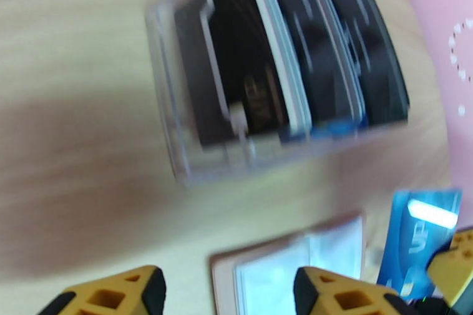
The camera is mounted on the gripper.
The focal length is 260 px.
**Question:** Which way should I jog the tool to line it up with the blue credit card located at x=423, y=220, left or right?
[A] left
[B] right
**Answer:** B

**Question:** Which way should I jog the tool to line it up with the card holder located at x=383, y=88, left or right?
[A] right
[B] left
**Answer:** A

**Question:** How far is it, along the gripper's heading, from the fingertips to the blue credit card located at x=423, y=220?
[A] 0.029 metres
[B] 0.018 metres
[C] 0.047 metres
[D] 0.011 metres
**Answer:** A

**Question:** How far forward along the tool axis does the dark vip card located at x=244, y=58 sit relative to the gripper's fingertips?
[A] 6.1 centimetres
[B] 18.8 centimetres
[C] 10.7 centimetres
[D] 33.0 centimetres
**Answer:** A

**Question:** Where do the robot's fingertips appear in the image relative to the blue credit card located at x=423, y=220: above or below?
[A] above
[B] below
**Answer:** B

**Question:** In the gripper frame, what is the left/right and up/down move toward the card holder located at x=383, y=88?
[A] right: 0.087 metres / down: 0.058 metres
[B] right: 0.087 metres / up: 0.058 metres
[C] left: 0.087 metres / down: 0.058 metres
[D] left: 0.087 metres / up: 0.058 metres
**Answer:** B

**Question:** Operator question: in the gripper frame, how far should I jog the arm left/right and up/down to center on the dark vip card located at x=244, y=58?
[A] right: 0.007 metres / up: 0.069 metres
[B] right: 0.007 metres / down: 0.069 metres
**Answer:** A

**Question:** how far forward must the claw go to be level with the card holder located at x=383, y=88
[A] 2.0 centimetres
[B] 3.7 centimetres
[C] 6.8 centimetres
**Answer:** C

